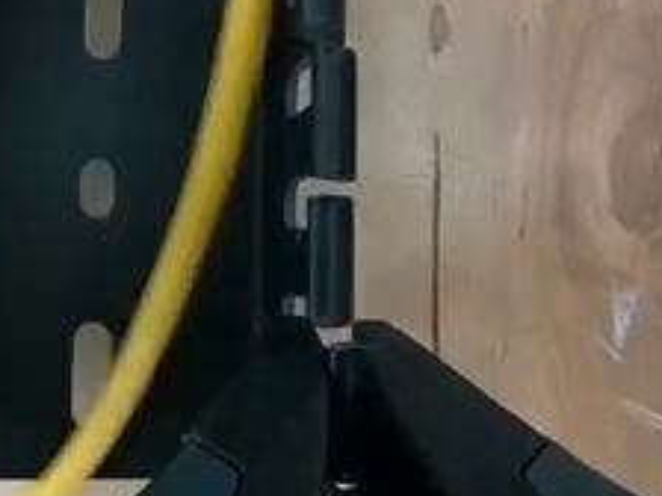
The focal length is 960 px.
Please compute the straight-line distance between the black channel at pixel (45, 95) and the point at (193, 376). [cm] Digits only.
Answer: 4.4
How far away from the viewer does the point at (421, 119) sit? [cm] Digits only.
Answer: 13.7
Estimate the camera's range to the point at (391, 219). [cm] Digits only.
Answer: 13.7
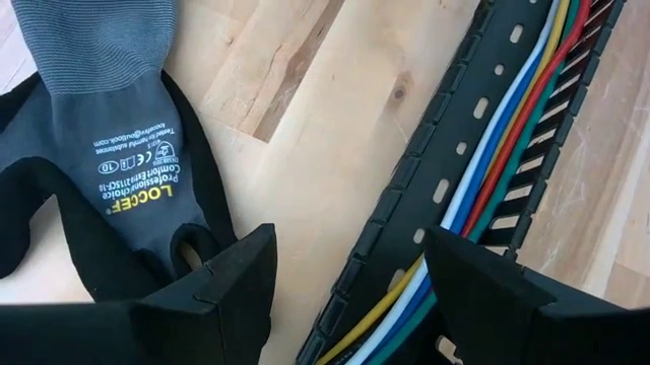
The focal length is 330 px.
Please compute the straight-line distance between the black slotted channel at pixel (406, 193) and the point at (315, 230). [cm] Digits only.
Answer: 4.9
How far away from the viewer does the black slotted channel at pixel (406, 193) sit? [cm] Digits only.
Answer: 16.3
Estimate the camera's range to the point at (297, 55). [cm] Digits only.
Answer: 18.1
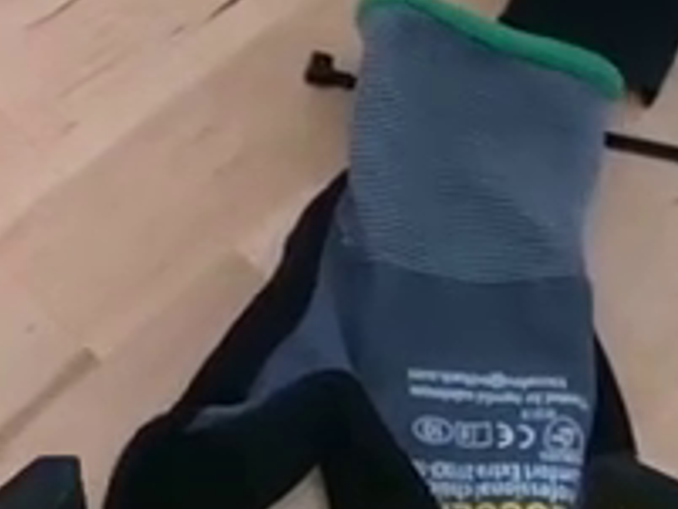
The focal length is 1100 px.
Please compute the straight-line distance between the grey glove at pixel (463, 379) and the point at (396, 72). [cm] Digits only.
Answer: 8.0
How far away from the viewer does the grey glove at pixel (463, 379) sit? [cm] Digits only.
Answer: 26.0
Estimate the camera's range to the point at (463, 426). [cm] Digits only.
Answer: 25.6
